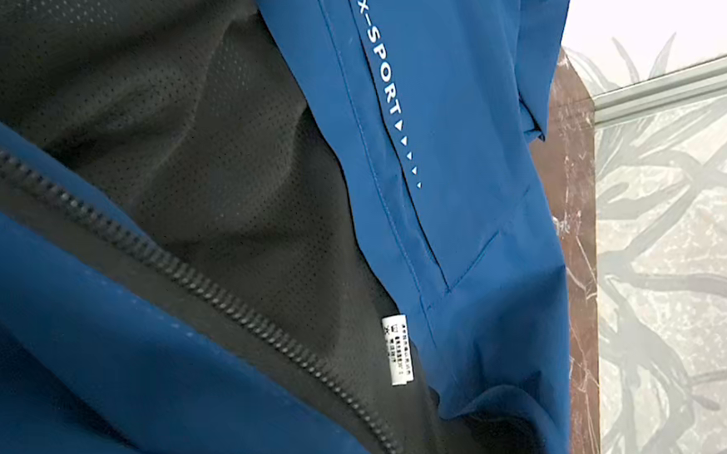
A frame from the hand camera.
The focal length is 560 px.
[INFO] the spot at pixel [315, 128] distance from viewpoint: 10.7 in
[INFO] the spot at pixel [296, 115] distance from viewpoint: 10.3 in
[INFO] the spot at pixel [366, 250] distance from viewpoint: 11.2 in
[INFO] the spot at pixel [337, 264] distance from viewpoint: 9.9 in
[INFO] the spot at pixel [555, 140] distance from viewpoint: 24.4 in
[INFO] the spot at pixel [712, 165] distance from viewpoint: 27.9 in
